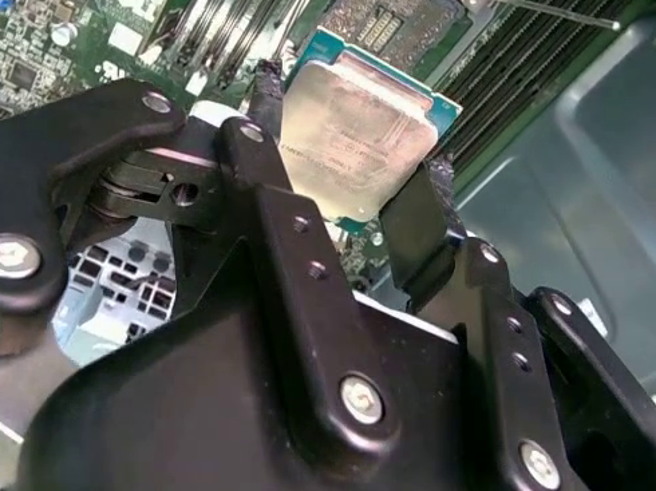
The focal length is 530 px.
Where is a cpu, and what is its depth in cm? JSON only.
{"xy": [358, 137], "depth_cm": 14.3}
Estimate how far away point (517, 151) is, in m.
0.262
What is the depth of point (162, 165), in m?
0.099
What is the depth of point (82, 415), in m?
0.052
